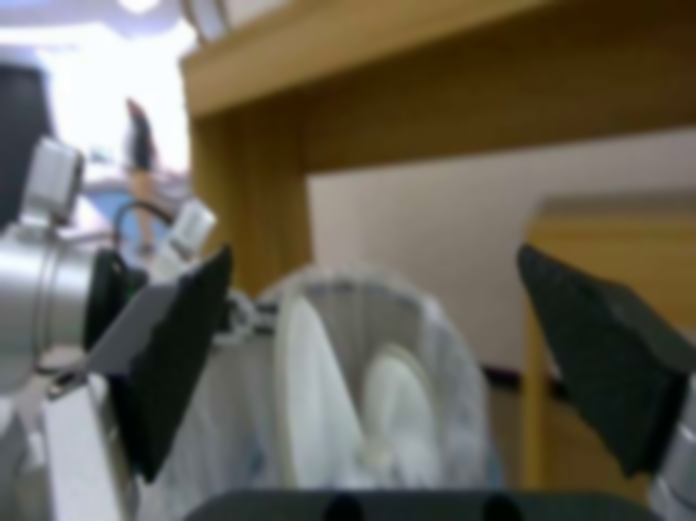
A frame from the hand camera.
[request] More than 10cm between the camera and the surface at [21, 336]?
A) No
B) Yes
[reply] B)
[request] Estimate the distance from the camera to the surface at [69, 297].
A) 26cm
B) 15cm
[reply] A)
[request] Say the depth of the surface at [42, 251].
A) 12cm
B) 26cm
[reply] B)
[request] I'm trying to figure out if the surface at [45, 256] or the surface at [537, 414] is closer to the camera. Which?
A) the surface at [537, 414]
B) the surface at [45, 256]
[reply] B)
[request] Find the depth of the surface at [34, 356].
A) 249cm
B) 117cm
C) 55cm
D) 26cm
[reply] D)
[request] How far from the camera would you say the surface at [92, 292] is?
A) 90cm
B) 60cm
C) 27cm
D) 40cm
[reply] C)
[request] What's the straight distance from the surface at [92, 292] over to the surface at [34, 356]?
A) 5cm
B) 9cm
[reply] A)
